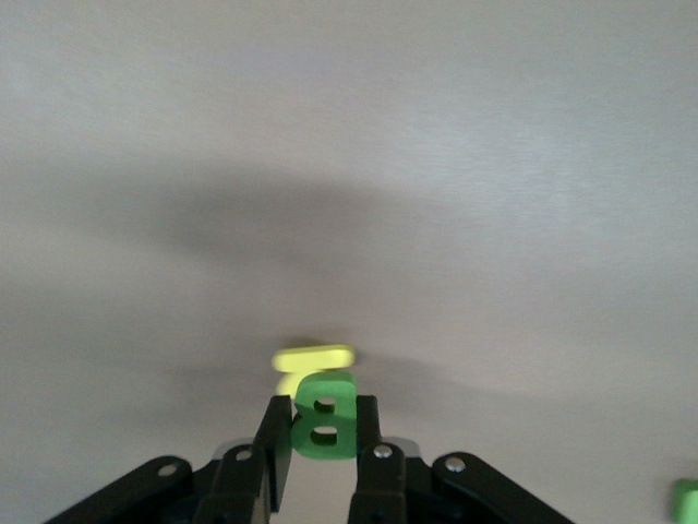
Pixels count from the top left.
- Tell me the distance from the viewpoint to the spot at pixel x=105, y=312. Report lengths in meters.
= 0.198
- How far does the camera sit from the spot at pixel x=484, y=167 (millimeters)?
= 176
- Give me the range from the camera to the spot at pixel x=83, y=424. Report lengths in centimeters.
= 20.9
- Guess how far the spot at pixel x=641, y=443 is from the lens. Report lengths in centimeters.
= 19.4
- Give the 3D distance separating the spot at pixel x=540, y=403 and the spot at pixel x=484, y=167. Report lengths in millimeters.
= 110
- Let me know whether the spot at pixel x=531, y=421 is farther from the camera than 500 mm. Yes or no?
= no
